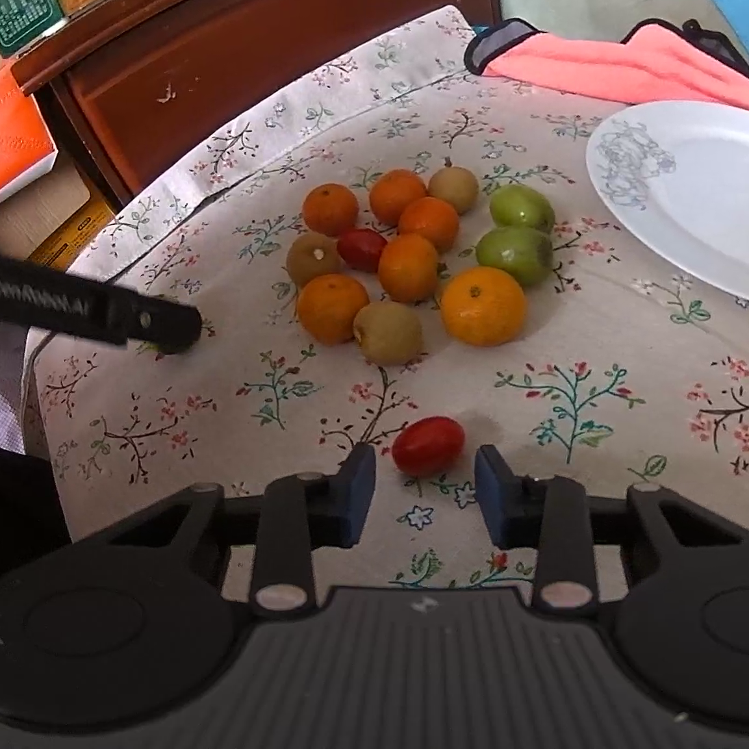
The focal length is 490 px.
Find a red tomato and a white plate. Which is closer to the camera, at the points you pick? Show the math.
Red tomato: pixel (427, 448), depth ≈ 16.9 cm
White plate: pixel (738, 199), depth ≈ 23.2 cm
Depths: 16.9 < 23.2
Closer: red tomato
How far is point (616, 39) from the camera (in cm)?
39.5
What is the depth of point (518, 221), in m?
0.224
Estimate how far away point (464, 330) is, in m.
0.194
